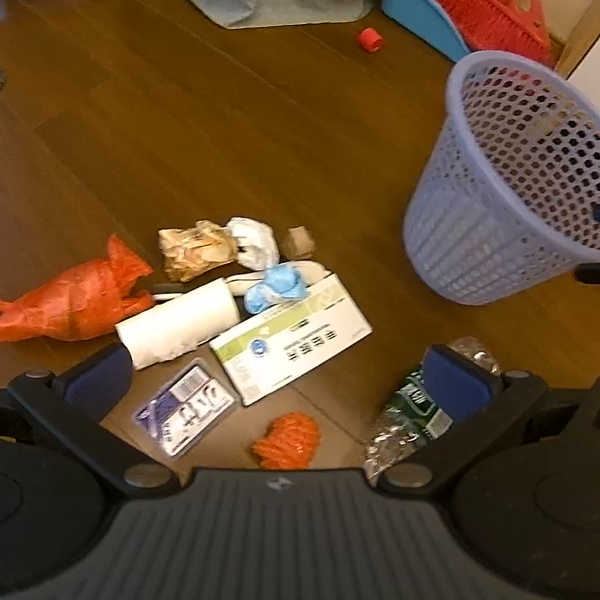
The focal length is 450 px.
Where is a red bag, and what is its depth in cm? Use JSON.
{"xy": [82, 302], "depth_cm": 36.8}
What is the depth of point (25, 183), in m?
0.468
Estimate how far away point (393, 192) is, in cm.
55.0
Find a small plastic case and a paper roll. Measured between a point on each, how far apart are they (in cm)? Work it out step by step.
Small plastic case: at (192, 400), depth ≈ 38.9 cm
Paper roll: at (169, 329), depth ≈ 38.9 cm
Difference across the image ≈ 6.9 cm
Depth difference = 38.9 − 38.9 = 0.0 cm
Total distance = √(difference across the image² + depth difference²) = √(6.9² + 0.0²) = 6.9 cm
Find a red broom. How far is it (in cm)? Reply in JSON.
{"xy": [492, 17], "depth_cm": 65.2}
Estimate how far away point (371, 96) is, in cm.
62.5
